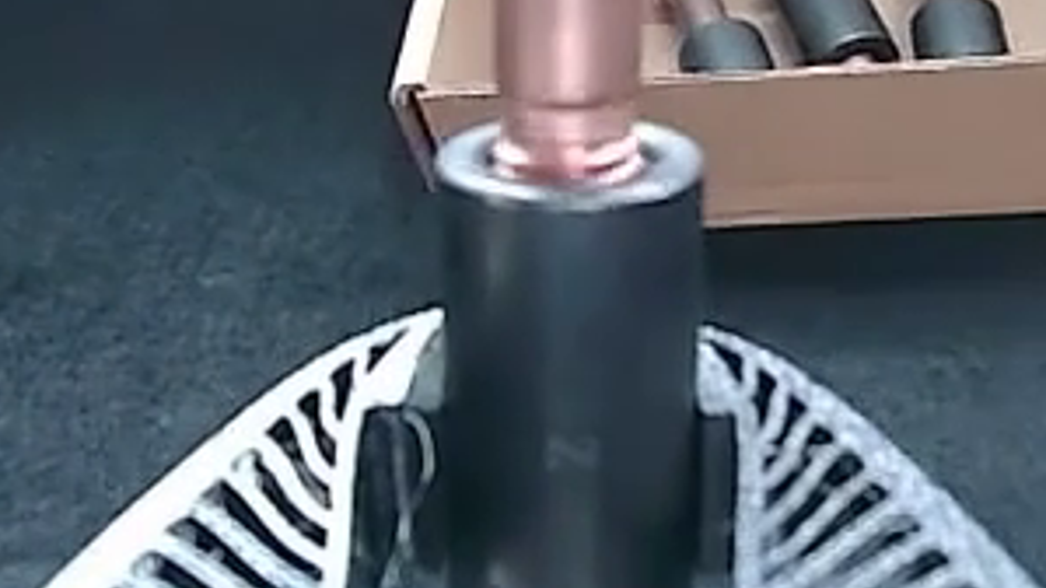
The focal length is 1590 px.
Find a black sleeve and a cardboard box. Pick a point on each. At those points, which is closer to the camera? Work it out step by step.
Black sleeve: pixel (568, 400), depth ≈ 11.4 cm
Cardboard box: pixel (893, 138), depth ≈ 27.4 cm
Compare the depths: 11.4 < 27.4
Closer: black sleeve
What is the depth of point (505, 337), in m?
0.12
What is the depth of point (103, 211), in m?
0.33
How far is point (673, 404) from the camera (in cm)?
11.8
